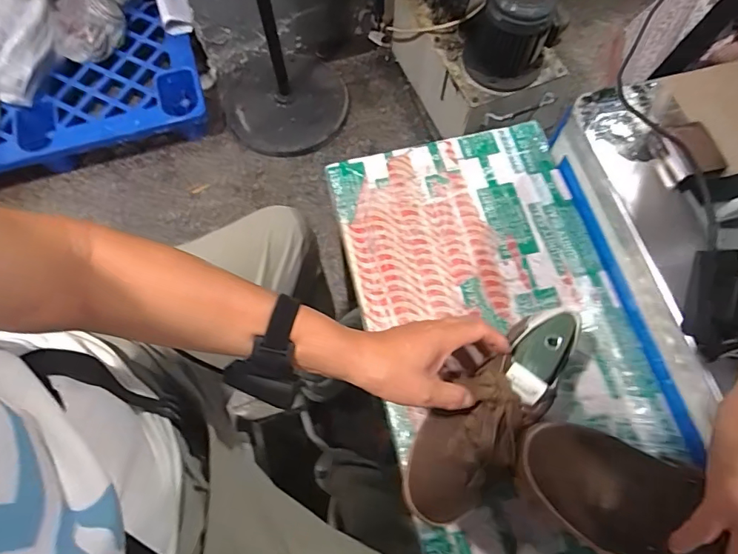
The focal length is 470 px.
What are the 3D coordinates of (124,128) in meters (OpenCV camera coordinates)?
(-0.742, -0.450, 1.410)

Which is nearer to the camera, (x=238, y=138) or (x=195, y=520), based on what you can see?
(x=195, y=520)

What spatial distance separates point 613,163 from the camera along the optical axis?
583 mm

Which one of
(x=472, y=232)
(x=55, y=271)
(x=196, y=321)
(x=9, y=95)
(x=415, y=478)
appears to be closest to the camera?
(x=55, y=271)

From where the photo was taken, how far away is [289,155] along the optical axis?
4.897 ft

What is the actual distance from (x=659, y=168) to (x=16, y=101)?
166.0cm

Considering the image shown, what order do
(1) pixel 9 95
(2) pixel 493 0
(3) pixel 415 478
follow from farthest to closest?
(1) pixel 9 95 → (2) pixel 493 0 → (3) pixel 415 478

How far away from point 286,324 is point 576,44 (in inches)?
65.28

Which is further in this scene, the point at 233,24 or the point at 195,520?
the point at 233,24

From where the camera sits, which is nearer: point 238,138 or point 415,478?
point 415,478

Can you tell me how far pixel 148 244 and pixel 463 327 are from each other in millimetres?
287

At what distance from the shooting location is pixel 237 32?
5.016ft

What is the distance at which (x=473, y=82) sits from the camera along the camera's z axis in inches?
49.90

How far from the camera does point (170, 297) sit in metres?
0.372

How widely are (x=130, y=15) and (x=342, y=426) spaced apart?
1483 millimetres

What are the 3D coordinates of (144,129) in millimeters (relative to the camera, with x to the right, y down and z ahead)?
(-676, -444, 1404)

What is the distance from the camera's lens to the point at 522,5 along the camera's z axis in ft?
3.514

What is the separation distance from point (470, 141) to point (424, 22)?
85.2 centimetres

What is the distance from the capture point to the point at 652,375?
0.550 meters

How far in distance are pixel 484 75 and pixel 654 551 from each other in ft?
3.943

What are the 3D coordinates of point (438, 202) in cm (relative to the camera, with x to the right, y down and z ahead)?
(9.5, -10.2, 64.0)

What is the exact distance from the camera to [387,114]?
1.555 metres

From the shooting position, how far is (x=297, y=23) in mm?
1543
